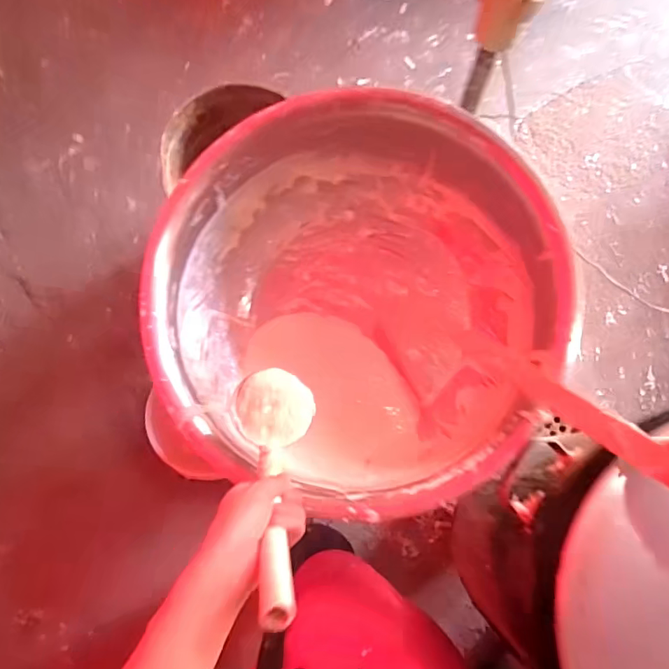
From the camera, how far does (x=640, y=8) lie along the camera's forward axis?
156.0cm

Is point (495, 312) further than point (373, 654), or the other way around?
point (495, 312)

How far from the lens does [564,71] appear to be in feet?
4.903

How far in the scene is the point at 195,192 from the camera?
651 millimetres

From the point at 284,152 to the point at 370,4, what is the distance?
3.730 feet

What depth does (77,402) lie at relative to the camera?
1.304m

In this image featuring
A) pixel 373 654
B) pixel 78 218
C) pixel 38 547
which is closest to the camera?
pixel 373 654

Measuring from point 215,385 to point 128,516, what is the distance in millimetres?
761

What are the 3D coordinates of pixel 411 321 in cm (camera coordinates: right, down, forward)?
(11.6, -1.8, 74.5)

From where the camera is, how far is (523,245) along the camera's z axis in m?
0.649

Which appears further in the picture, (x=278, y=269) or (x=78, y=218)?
(x=78, y=218)

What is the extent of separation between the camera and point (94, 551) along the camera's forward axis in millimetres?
1218

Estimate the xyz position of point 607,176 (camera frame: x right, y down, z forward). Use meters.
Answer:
(0.775, -0.446, 1.414)

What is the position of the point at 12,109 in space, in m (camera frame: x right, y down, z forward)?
(-0.916, -0.637, 1.487)

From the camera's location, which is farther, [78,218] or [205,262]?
[78,218]

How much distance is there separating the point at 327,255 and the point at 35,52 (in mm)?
1334

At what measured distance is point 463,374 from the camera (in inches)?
28.61

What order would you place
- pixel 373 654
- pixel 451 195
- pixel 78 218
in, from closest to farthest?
pixel 373 654 → pixel 451 195 → pixel 78 218

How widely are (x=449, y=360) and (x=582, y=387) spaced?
71.8 centimetres

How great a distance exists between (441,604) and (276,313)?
81.1cm

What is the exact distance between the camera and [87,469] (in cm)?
127.9

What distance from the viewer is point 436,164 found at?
0.705 metres

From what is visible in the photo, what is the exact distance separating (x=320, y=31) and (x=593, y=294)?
1106mm
